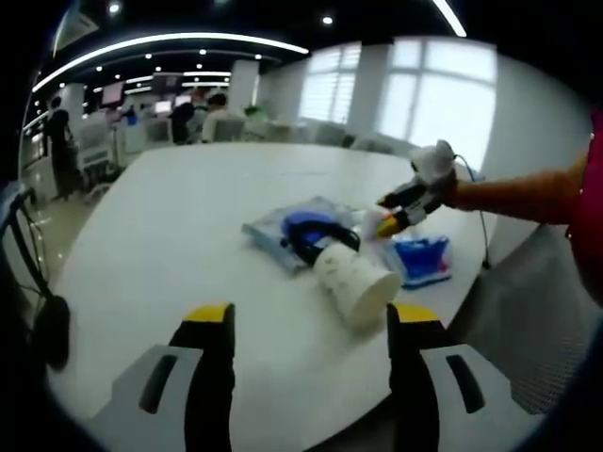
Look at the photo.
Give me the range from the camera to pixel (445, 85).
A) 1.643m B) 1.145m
A) 1.643m
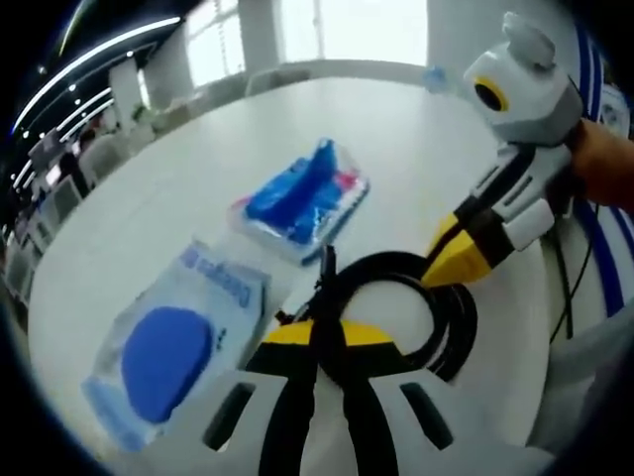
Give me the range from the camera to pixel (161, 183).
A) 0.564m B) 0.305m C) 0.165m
B) 0.305m
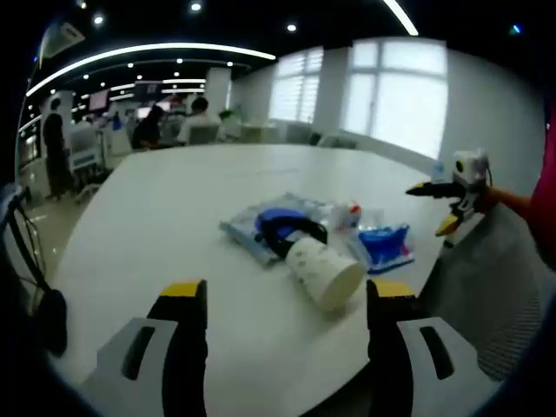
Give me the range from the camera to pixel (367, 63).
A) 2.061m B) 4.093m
A) 2.061m
